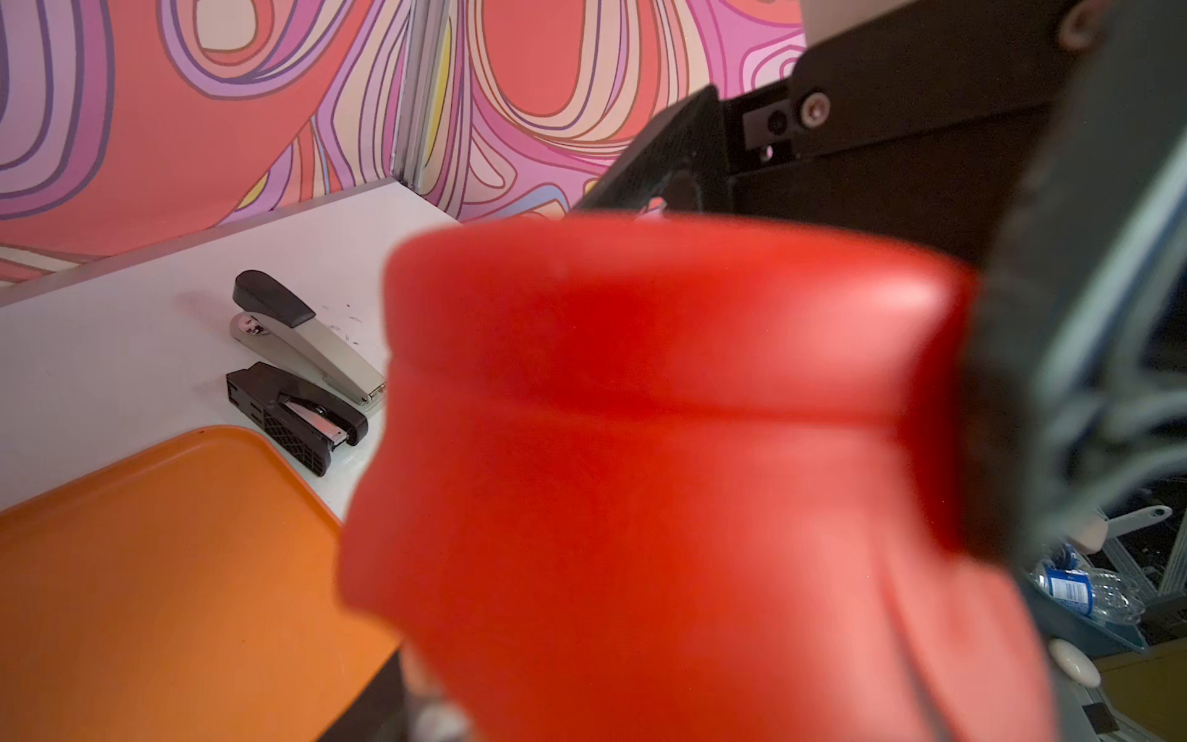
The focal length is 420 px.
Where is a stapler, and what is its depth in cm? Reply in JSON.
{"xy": [294, 410], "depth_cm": 34.3}
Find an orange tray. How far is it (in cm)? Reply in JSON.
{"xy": [179, 629], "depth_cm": 24.8}
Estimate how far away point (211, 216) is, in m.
0.475
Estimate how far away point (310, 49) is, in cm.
48.4
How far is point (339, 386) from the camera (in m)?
0.375
